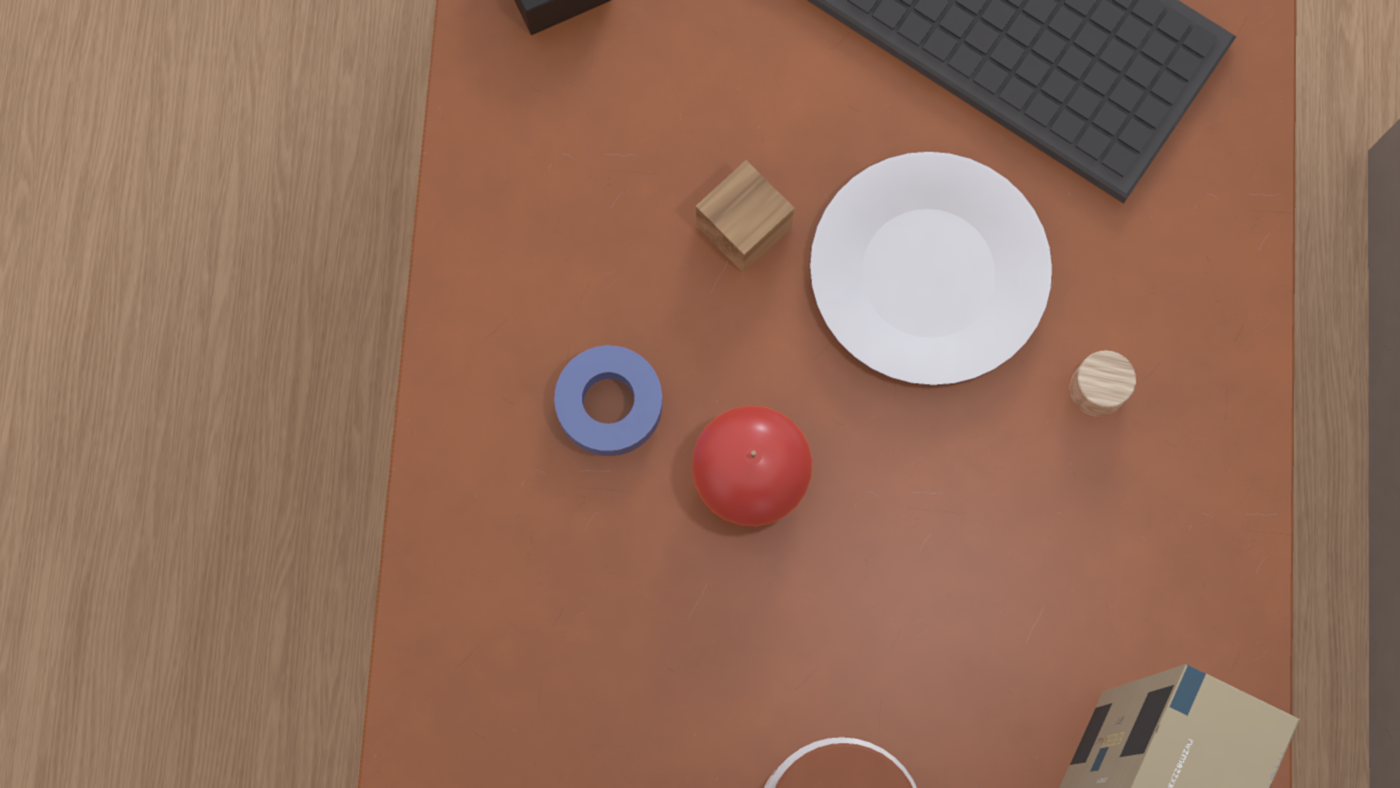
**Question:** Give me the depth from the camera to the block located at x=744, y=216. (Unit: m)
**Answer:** 1.22 m

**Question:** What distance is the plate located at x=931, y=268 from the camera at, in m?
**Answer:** 1.25 m

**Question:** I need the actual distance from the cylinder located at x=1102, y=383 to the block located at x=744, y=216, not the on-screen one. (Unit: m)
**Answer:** 0.24 m

